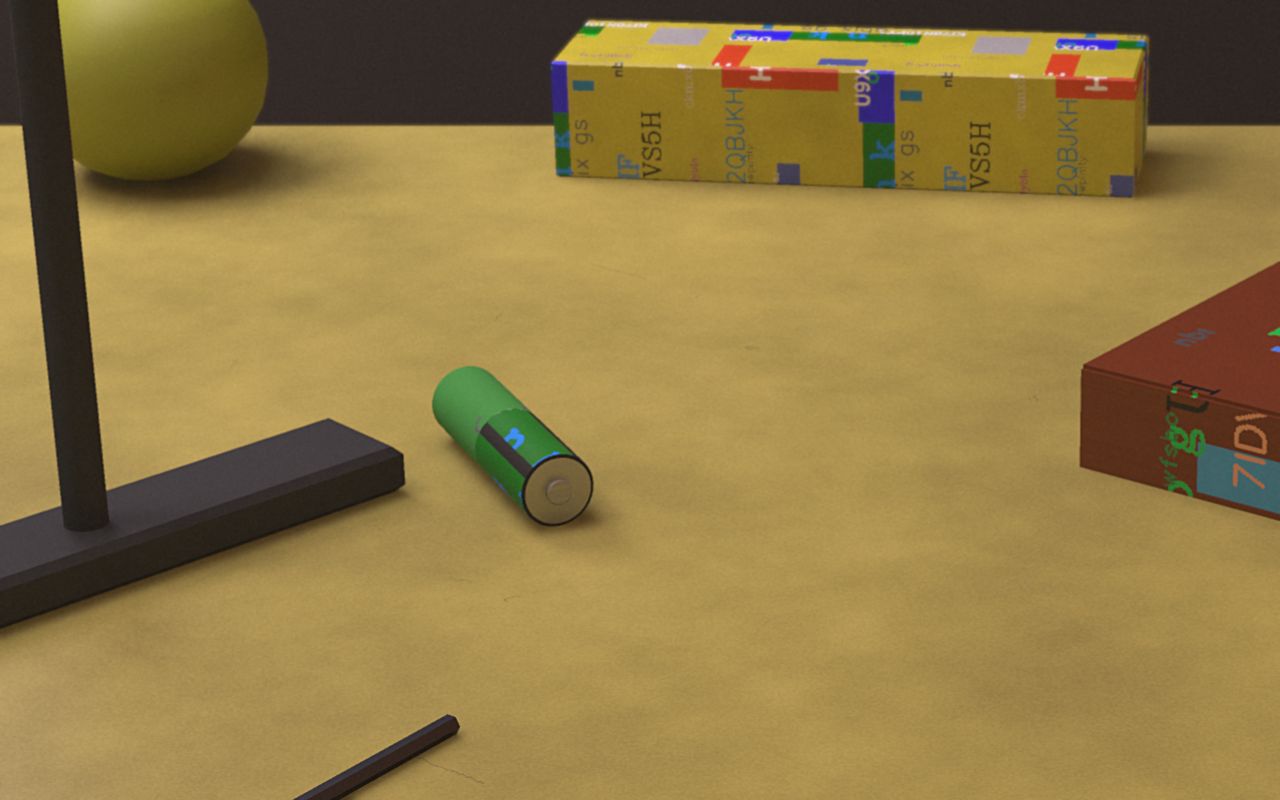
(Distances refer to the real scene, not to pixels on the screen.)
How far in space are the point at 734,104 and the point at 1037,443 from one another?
22.6 centimetres

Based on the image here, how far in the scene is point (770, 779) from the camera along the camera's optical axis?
2.268ft

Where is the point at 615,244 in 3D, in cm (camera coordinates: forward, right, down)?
(100.1, -0.7, -4.5)

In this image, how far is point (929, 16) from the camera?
4.181 ft

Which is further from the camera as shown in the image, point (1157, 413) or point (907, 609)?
point (1157, 413)

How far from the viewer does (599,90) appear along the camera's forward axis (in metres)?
1.048

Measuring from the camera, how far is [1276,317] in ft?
2.792

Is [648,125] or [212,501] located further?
[648,125]

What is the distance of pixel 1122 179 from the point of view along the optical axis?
1.022 meters

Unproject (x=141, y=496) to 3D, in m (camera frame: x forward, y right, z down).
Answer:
(0.807, -0.117, 0.023)

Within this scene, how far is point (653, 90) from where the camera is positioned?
104.4 centimetres

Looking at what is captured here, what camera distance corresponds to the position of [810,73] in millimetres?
1031

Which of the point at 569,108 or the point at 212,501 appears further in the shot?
the point at 569,108

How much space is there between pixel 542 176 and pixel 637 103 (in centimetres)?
4.0

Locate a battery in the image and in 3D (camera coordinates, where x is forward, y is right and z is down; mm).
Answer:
[513,446], at (817, -30, 11)

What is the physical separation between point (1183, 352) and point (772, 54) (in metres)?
0.252

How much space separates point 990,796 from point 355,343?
0.305 meters

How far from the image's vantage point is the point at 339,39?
130.3 cm
